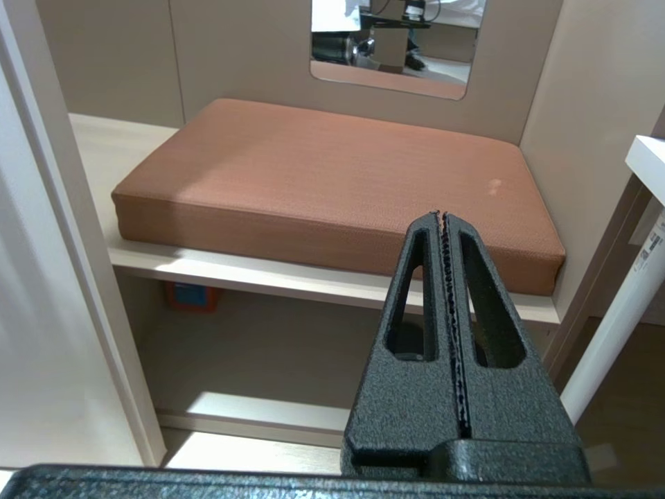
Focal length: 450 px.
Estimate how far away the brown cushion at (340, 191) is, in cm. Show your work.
Physical size ≈ 66.8 cm
Opposite edges: (139, 163), (551, 221)
Size in pixels = sqrt((551 - 139)^2 + (221 - 163)^2) = 416 px
Depth = focal length * physical size / size in pixels = 450 * 66.8 / 416 = 72.3 cm
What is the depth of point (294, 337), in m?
1.023
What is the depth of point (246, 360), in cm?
95.8
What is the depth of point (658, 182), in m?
0.454
